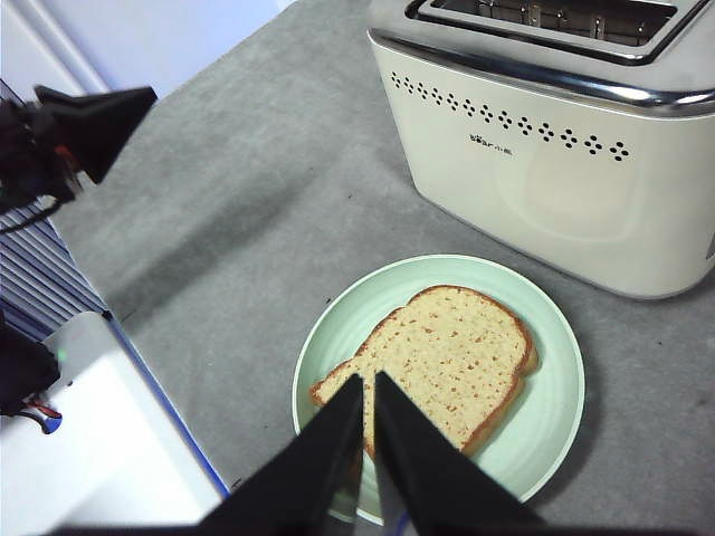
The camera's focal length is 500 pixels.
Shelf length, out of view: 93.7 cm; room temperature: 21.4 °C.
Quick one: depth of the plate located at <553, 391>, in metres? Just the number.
0.337
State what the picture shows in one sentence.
The picture shows a slice of bread on a light green plate beside a cream-coloured toaster, seen from a robot gripper's camera.
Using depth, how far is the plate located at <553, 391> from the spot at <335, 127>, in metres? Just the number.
0.380
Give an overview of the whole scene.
A slice of bread rests on a pale green plate on a grey surface, with a cream and silver toaster behind it. Dark gripper fingers reach in at the bottom, and other dark mechanical parts are visible at the left edge. A white surface with a blue edge fills the lower left.
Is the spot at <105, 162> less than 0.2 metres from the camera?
no
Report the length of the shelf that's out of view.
The shelf is 93.7 cm long.
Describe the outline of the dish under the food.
The dish is round.
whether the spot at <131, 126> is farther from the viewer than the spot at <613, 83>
yes
